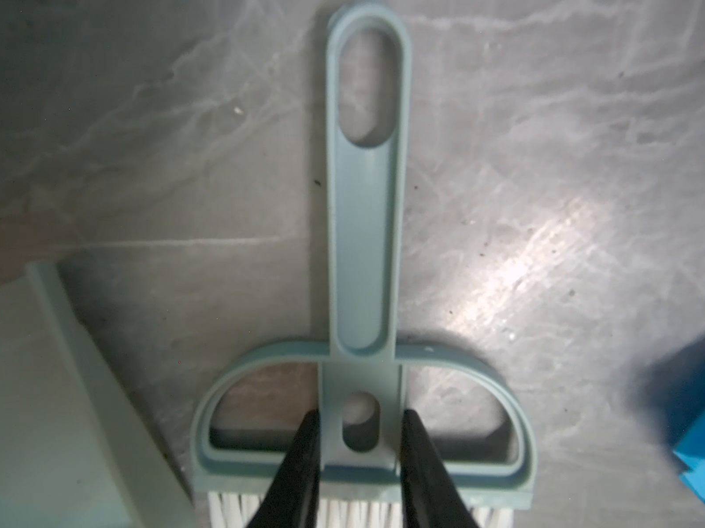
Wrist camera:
The distance from the camera to the surface at (385, 276) is 8 centimeters.
The camera depth at the surface at (370, 130) is 7 centimeters.
In camera coordinates, the surface at (651, 153) has a depth of 7 centimeters.
